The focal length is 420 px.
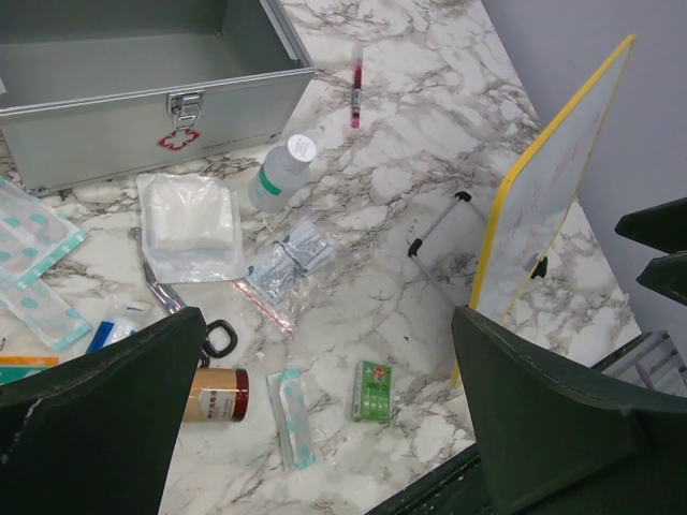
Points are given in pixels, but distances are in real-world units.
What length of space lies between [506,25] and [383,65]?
0.363m

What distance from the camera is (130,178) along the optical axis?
40.3cm

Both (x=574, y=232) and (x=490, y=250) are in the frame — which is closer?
(x=490, y=250)

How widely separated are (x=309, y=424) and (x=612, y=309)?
0.554m

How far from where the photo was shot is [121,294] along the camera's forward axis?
0.368 metres

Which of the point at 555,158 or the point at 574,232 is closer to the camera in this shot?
the point at 555,158

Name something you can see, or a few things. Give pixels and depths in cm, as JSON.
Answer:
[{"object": "gauze pack", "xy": [193, 221], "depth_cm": 40.1}, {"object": "white bottle", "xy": [281, 172], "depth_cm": 39.5}]

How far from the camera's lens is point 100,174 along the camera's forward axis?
37.7cm

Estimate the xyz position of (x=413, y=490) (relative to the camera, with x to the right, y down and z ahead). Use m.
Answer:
(0.069, 0.236, 0.432)

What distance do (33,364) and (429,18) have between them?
74.0 cm

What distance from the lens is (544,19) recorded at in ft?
2.471

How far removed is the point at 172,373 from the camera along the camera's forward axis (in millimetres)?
122

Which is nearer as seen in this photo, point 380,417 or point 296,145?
point 296,145

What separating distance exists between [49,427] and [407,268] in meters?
0.464

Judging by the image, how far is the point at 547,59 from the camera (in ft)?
2.507

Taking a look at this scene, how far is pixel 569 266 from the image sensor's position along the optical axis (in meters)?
0.669

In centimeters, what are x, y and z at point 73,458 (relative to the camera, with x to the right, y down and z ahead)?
(-5.2, 3.7, 7.9)

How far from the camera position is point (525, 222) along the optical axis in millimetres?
368
